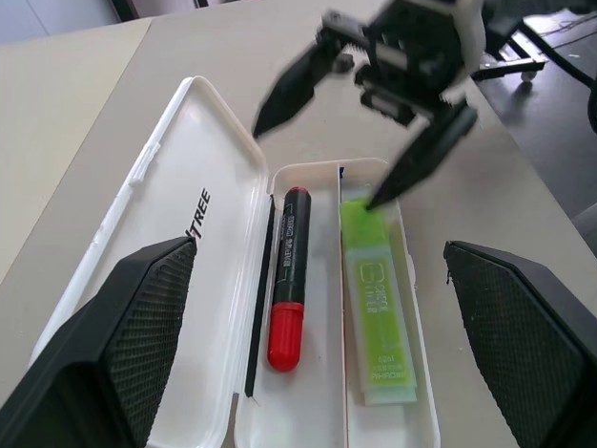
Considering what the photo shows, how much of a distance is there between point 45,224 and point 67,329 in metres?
0.306

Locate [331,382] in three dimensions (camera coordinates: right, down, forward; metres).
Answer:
(0.016, 0.078, 0.184)

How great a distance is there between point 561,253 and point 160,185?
219 mm

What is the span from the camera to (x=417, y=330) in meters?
0.184

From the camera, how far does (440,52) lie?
190 mm

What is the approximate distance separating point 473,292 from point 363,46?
16.7 centimetres

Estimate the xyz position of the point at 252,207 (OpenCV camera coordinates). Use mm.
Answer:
(-32, -11, 260)

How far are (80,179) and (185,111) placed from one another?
0.183 m

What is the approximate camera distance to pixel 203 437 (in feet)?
0.532

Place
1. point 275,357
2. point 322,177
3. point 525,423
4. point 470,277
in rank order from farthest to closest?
point 322,177 > point 275,357 > point 470,277 > point 525,423

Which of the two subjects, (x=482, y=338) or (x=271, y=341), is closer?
(x=482, y=338)

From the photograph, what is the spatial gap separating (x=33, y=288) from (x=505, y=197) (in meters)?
0.330

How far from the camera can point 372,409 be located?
0.171m

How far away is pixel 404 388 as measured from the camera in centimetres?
16.9

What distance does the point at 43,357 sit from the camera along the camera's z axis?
0.057m

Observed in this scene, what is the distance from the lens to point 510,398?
0.238 feet

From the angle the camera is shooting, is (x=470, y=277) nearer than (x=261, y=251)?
Yes

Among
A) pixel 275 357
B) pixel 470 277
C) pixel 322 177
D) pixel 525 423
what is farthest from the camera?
pixel 322 177

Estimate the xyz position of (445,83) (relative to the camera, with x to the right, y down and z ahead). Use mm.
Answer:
(78, -74, 199)

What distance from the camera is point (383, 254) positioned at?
0.208m

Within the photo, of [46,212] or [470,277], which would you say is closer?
[470,277]

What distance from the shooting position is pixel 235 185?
250 millimetres
